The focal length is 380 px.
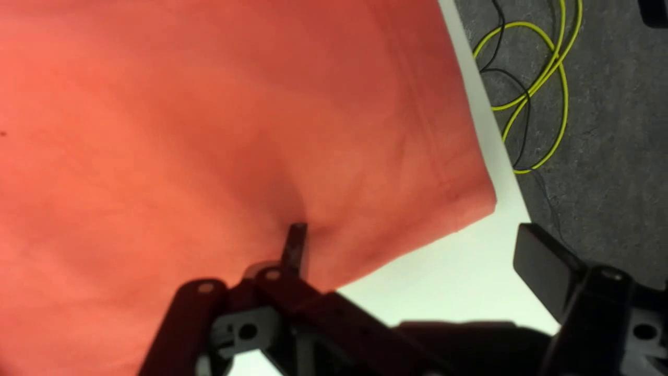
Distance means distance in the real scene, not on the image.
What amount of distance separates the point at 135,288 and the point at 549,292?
0.156m

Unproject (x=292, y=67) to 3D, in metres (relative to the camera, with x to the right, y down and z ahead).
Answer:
(-0.015, -0.043, 0.134)

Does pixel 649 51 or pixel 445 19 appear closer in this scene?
pixel 445 19

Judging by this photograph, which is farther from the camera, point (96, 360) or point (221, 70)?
point (96, 360)

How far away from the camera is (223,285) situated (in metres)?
0.110

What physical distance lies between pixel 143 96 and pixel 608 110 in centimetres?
139.2

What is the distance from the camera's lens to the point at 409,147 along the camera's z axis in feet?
0.508

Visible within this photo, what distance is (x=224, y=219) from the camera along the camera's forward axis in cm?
15.1

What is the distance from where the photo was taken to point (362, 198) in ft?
0.520

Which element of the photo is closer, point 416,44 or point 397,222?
point 416,44

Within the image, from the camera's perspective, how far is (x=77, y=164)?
130mm

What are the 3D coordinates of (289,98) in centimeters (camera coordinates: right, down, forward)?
(-1.7, -3.3, 13.9)

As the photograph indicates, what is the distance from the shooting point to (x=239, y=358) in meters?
0.184

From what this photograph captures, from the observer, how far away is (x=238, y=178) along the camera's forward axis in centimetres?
14.6

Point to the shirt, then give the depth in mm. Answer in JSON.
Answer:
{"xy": [208, 131], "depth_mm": 136}

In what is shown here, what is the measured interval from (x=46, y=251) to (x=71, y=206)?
0.78 inches

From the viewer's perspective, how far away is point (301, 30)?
0.422 ft

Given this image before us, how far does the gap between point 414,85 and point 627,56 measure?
4.302 feet
